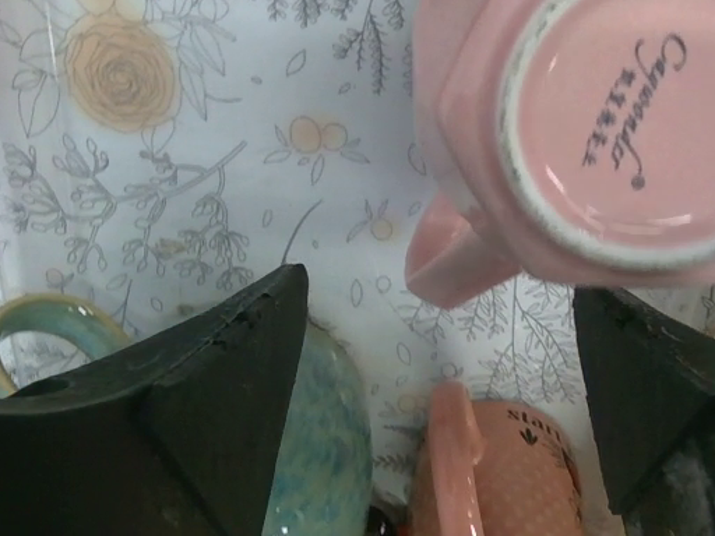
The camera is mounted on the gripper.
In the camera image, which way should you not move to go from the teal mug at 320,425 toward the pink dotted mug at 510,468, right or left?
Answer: left
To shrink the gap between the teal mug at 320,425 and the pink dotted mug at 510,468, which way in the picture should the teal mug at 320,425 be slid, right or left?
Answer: right
